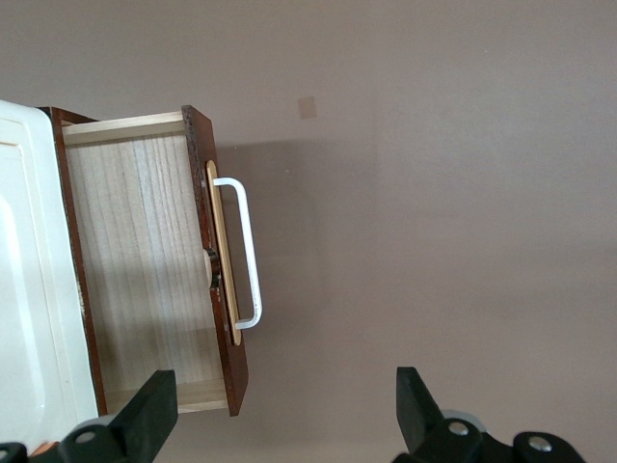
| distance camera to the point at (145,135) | 395 millimetres |
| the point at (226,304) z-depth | 406 millimetres |
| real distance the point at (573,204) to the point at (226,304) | 504 millimetres |
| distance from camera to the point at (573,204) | 538 millimetres |
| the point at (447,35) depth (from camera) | 513 millimetres |
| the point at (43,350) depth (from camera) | 316 millimetres |
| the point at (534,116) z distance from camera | 523 millimetres |
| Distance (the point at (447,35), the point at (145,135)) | 420 millimetres |
